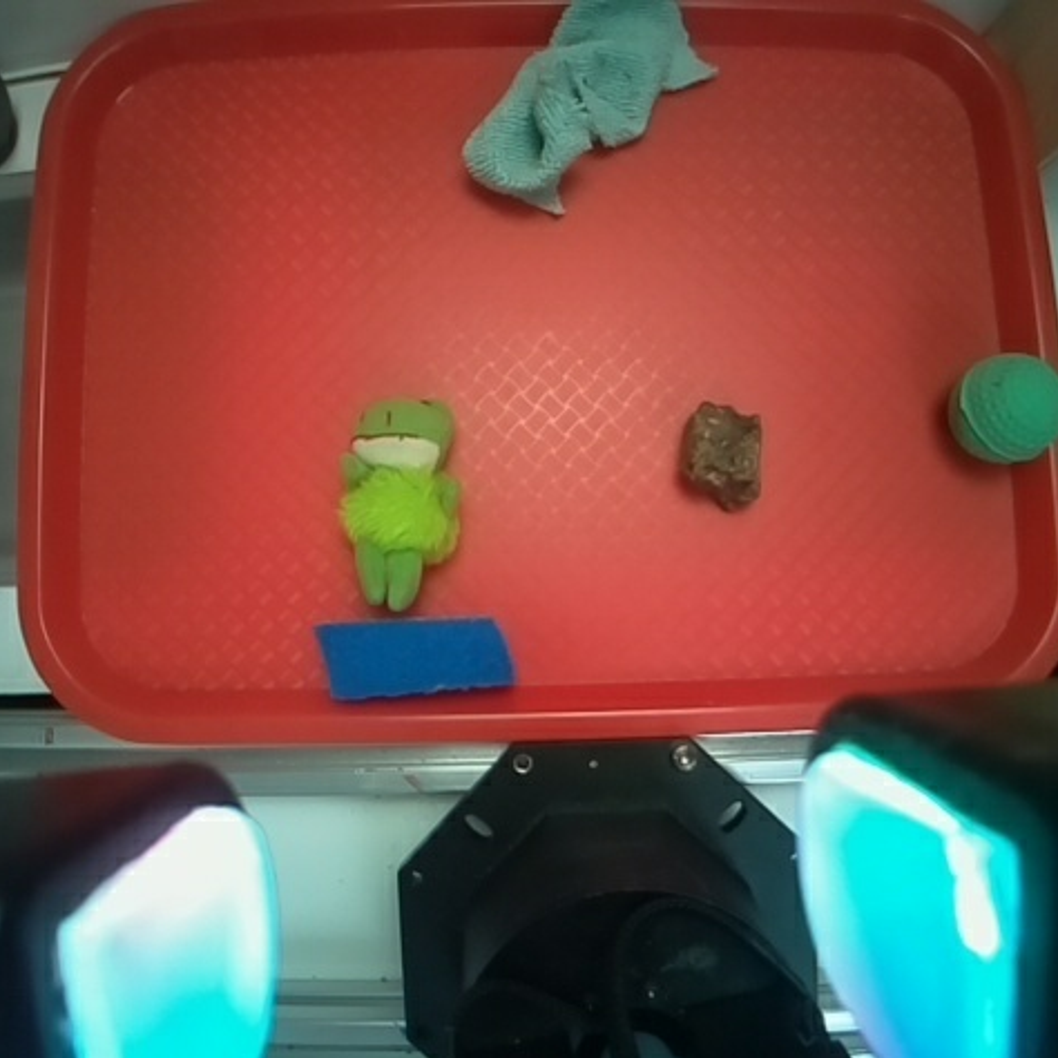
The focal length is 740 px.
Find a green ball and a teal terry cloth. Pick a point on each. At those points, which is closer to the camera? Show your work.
Green ball: at (1007, 409), depth ≈ 26.2 cm
Teal terry cloth: at (581, 94), depth ≈ 28.9 cm
Depths: 26.2 < 28.9
Closer: green ball
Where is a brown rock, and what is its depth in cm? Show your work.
Pixel: (724, 451)
Edges: (717, 505), (723, 404)
Size in the image = √((723 − 717)² + (505 − 404)²) = 101 px
True size ≈ 3.8 cm
Distance = focal length × true size / size in the image = 740 × 3.8 / 101 = 27.8 cm
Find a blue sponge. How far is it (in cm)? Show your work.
Pixel: (416, 659)
Edges: (324, 664), (509, 652)
Size in the image = √((509 − 324)² + (664 − 652)²) = 185 px
True size ≈ 6.8 cm
Distance = focal length × true size / size in the image = 740 × 6.8 / 185 = 27.2 cm
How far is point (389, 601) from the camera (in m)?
0.273
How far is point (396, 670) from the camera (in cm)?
27.1
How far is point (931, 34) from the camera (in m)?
0.293
